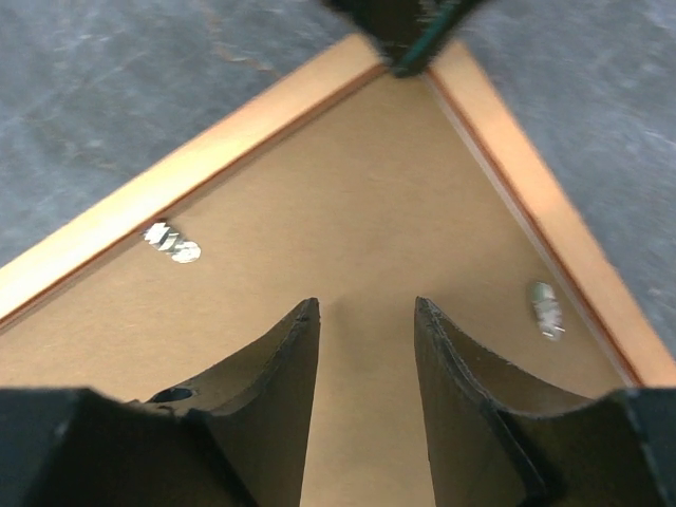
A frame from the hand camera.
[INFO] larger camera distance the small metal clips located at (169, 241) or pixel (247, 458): small metal clips located at (169, 241)
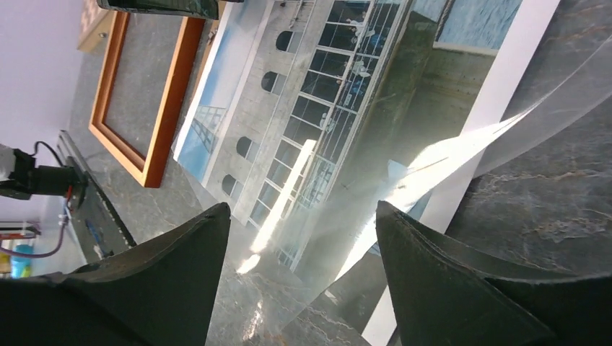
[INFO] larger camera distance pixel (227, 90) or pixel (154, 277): pixel (227, 90)
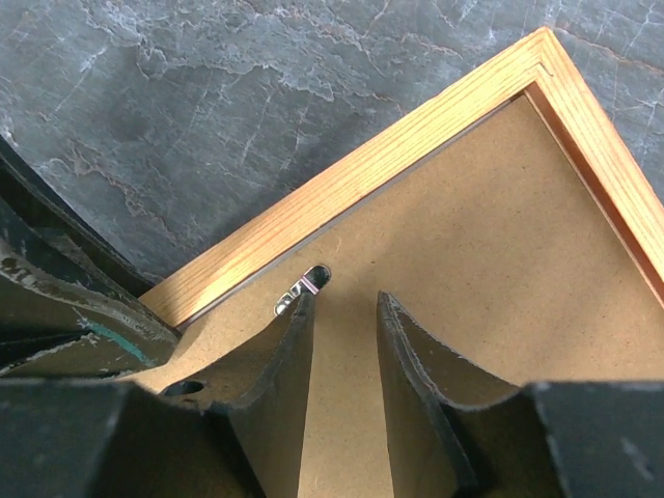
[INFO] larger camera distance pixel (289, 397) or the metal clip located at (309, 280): metal clip located at (309, 280)
